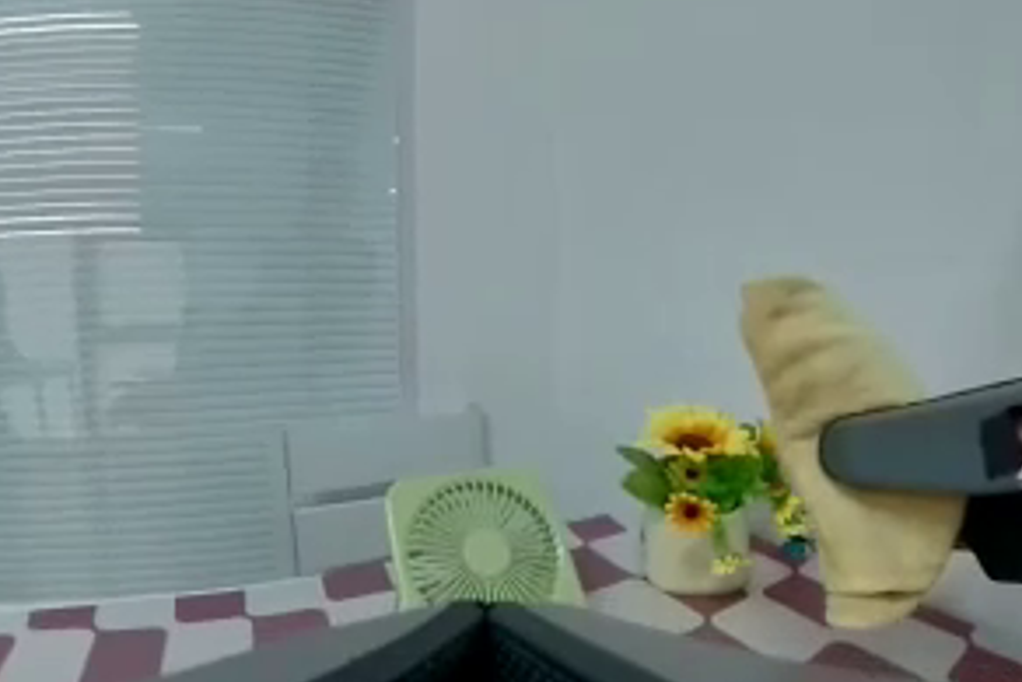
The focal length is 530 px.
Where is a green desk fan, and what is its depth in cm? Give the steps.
Pixel: (477, 533)
Edges: (390, 536), (561, 536)
Span in the image = 561 - 390 = 171 px
True span ≈ 12.7 cm
Distance = focal length · true span / span in the image = 530 · 12.7 / 171 = 39.4 cm
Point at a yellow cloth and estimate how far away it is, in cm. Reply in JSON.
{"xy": [820, 365], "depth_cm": 18.8}
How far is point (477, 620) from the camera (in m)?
0.098
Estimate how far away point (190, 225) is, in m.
0.762
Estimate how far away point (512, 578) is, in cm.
35.6
